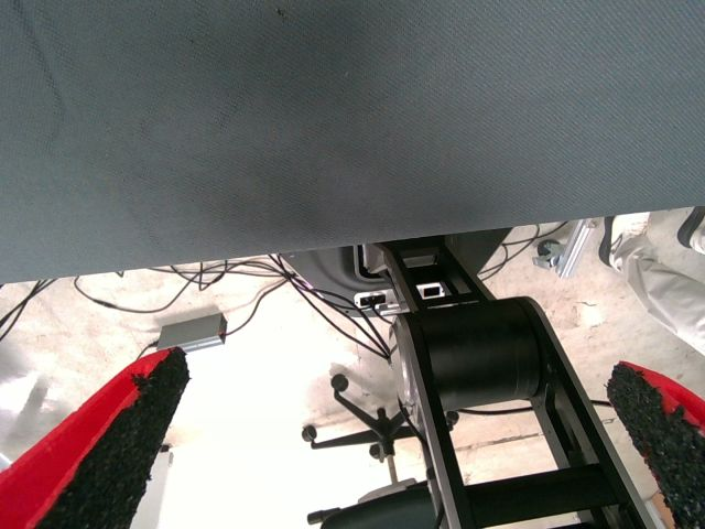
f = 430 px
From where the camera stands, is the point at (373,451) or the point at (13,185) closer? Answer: point at (13,185)
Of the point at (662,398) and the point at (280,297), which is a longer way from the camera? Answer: point at (280,297)
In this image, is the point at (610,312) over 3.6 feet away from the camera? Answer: yes
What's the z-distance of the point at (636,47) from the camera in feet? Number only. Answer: 0.5
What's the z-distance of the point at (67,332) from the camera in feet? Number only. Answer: 4.4
